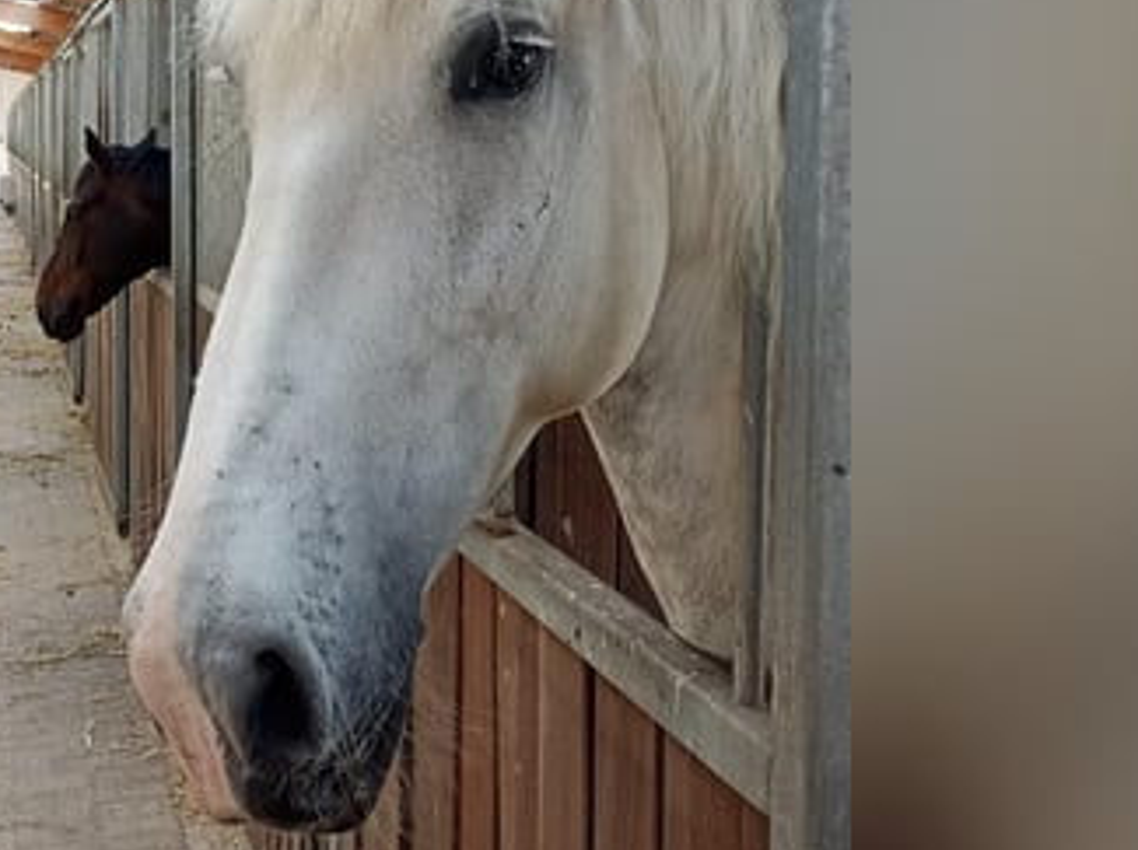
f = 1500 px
If you stretched a string from the white horse at (453, 215) straight to the brown horse at (106, 232), how long would it be, in metres?
3.24 m.
Which object, the brown horse at (106, 232) or the white horse at (453, 215), has more distance to the camera?
The brown horse.
